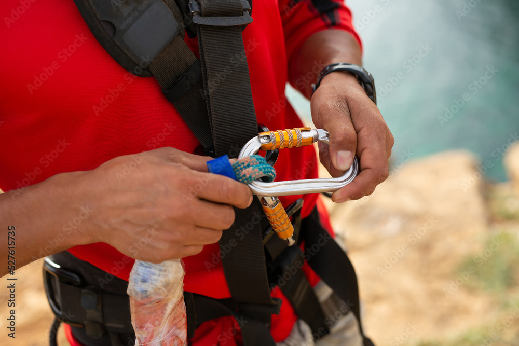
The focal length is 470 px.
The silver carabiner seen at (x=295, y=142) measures 0.06 m across.
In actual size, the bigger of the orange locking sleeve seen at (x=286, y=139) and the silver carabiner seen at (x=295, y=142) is the silver carabiner.
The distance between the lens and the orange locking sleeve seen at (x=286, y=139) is 0.42 m.
